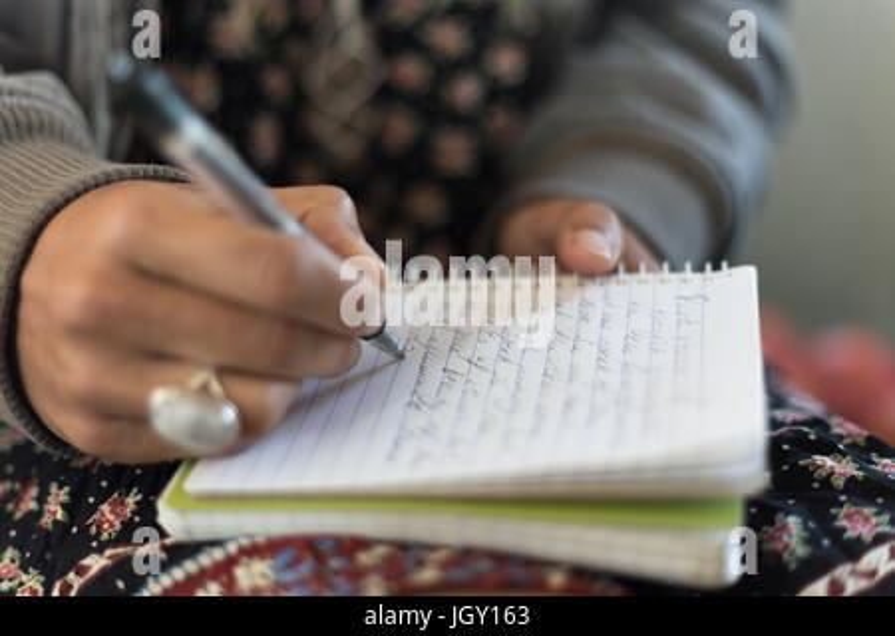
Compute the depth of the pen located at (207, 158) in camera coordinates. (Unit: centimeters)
30.0
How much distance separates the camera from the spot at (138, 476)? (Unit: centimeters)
37.2
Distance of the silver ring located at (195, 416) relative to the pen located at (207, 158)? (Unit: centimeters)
6.4
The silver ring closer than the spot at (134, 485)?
Yep
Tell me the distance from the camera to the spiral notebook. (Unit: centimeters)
32.4
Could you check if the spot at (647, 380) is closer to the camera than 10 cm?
Nope
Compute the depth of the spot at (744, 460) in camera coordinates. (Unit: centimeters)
30.0
